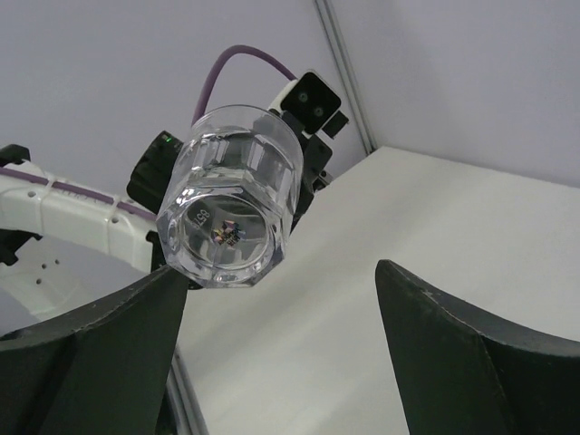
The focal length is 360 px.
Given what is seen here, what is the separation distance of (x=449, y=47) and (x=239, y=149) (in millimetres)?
660

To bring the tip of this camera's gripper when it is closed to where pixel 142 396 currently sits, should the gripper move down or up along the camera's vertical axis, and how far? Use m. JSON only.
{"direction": "down", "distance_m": 0.032}

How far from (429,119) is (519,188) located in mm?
249

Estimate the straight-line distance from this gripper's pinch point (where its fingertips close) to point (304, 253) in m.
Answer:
0.60

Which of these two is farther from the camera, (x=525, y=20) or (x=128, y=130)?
(x=128, y=130)

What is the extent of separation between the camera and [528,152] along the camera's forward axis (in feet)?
2.07

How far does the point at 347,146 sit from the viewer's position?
101.3cm

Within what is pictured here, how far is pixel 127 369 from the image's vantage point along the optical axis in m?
0.09

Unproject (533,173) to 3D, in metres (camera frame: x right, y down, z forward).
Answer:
(0.448, -0.087, 0.647)

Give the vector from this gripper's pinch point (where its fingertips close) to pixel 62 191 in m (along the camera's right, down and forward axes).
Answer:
(-0.230, -0.050, 0.213)

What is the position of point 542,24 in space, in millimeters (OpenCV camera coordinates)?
(360, -279, 502)

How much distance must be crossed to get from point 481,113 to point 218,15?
1.879 ft

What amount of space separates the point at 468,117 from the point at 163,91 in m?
0.63

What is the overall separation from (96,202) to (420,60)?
65.6 cm

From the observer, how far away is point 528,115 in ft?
1.94

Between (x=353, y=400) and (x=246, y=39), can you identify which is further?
(x=246, y=39)

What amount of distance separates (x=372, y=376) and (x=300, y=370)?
0.11m

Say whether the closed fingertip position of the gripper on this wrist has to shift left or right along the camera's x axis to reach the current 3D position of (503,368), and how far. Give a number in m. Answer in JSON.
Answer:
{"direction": "right", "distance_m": 0.042}

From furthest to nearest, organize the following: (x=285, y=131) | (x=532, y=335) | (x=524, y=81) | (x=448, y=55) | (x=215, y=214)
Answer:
(x=448, y=55)
(x=524, y=81)
(x=285, y=131)
(x=215, y=214)
(x=532, y=335)

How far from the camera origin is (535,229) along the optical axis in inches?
21.97

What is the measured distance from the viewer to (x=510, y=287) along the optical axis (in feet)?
1.63

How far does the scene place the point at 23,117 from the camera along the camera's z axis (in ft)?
2.14

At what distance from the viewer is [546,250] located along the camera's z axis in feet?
1.71

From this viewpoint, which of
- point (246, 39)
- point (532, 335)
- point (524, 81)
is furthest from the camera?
point (246, 39)

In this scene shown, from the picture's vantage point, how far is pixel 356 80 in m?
0.92

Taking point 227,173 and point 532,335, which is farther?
point 227,173

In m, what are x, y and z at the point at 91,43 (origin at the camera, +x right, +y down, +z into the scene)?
(-0.377, -0.336, 0.665)
